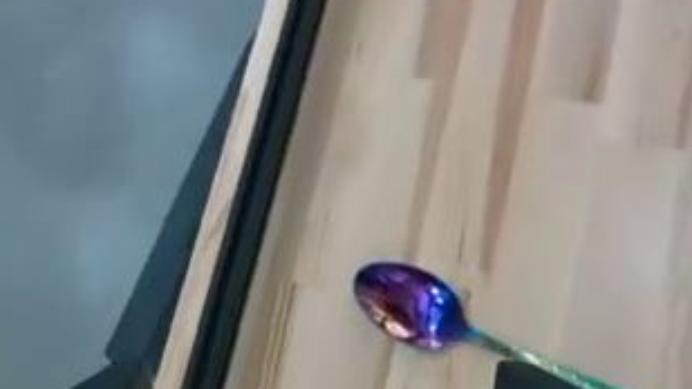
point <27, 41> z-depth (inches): 64.9
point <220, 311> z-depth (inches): 17.0
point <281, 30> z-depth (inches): 19.6
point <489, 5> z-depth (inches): 19.3
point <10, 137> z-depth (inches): 61.6
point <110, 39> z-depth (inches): 63.4
